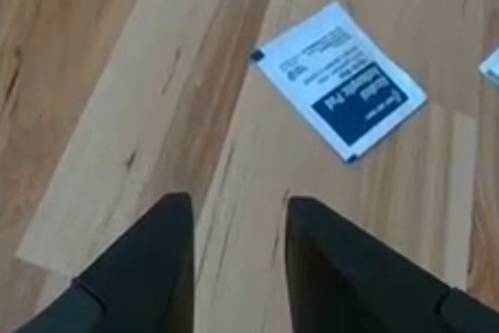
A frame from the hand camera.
**For my lab report, what is the width of the blue-marked packet @ (325, 64)?**
51 mm

**Can you tell how far the blue-marked packet @ (325, 64) is from the camera?**
253 mm

